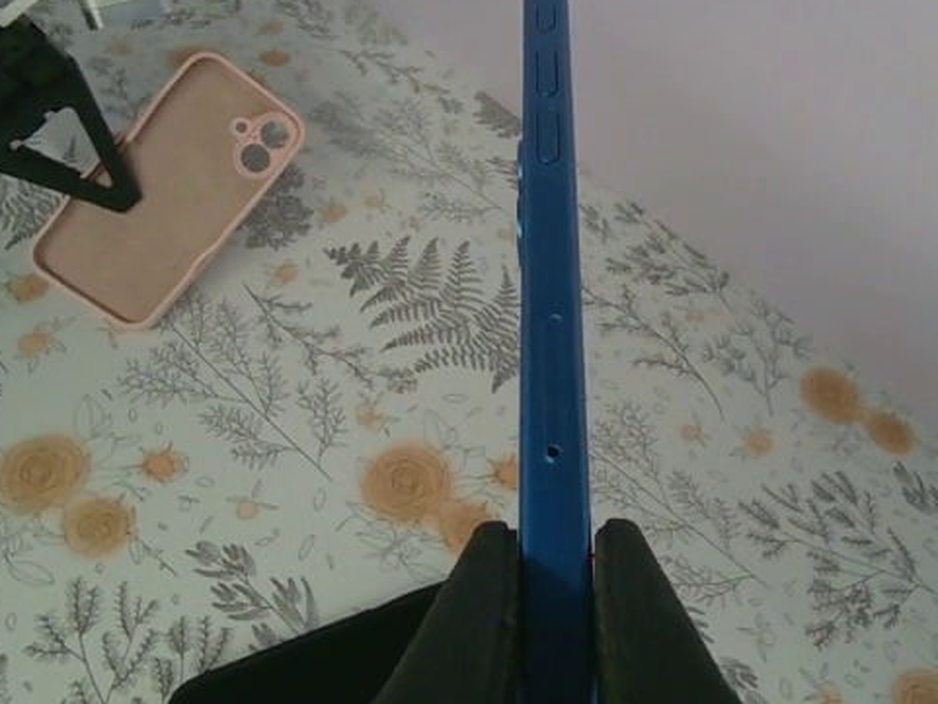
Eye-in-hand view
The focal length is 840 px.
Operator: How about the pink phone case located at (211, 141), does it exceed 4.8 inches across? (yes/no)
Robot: No.
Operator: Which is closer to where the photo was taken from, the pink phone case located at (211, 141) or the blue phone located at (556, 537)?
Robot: The nearer one is the blue phone.
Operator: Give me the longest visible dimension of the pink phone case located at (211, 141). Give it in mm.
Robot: Looks like 147 millimetres.
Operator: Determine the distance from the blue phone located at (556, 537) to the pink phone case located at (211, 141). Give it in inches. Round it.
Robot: Around 17 inches.
